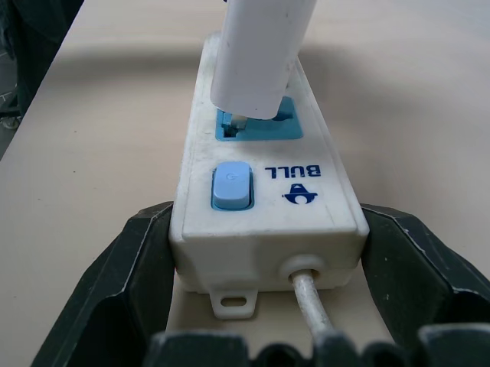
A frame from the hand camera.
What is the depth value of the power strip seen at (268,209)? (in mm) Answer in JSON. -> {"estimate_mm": 83}
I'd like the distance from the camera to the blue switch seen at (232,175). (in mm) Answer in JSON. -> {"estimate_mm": 88}
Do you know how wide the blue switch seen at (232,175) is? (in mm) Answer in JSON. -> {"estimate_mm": 10}
